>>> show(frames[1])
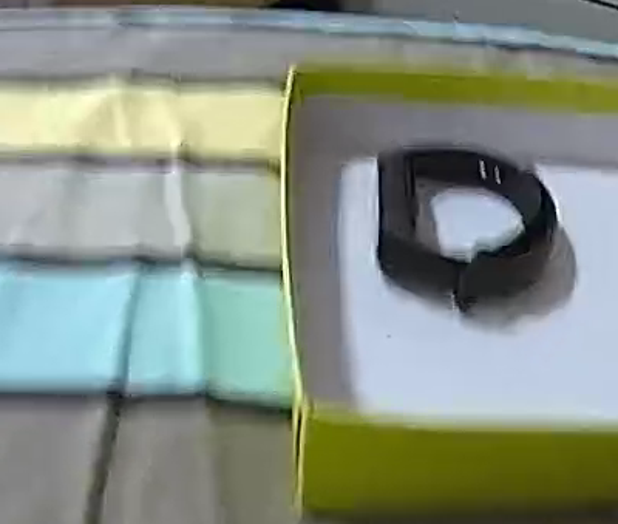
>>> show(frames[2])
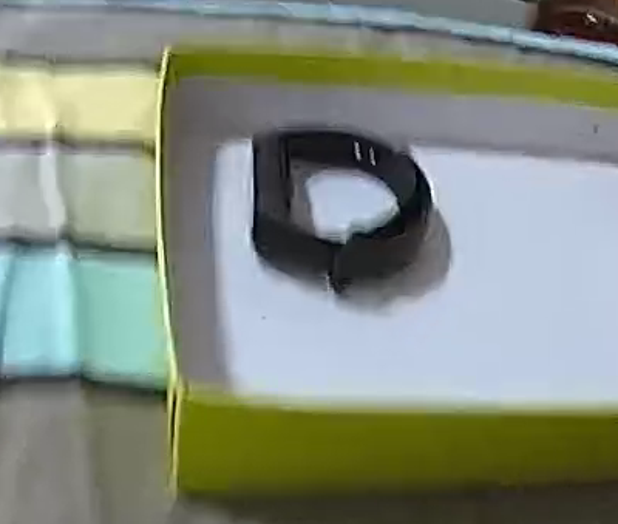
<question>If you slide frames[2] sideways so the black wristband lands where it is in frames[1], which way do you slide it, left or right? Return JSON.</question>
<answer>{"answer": "right"}</answer>
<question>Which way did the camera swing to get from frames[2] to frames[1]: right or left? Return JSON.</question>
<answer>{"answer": "left"}</answer>
